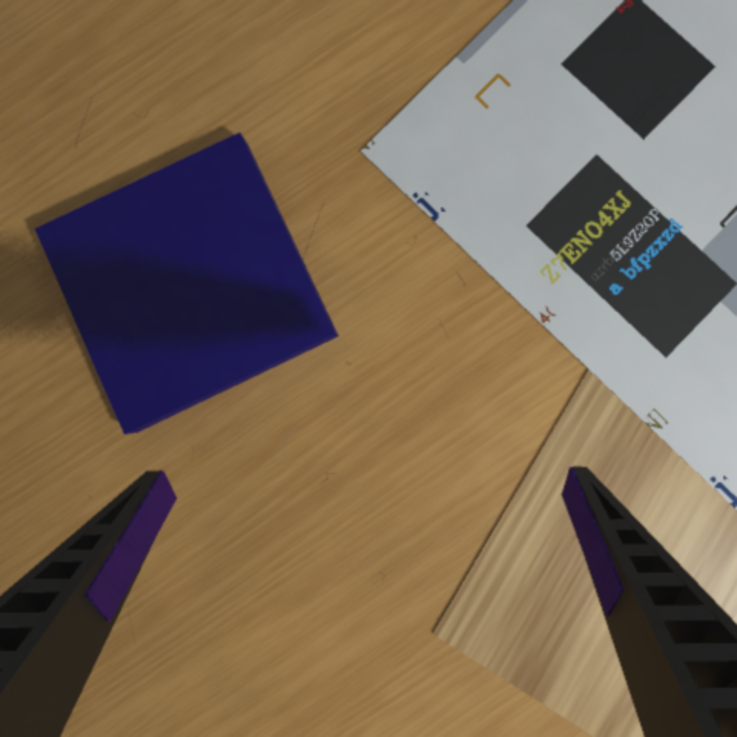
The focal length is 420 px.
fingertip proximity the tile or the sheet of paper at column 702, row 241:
tile
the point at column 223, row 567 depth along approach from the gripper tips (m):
0.030
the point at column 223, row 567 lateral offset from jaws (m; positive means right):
-0.067
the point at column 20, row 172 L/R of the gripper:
left
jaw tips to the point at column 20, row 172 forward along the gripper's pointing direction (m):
0.135
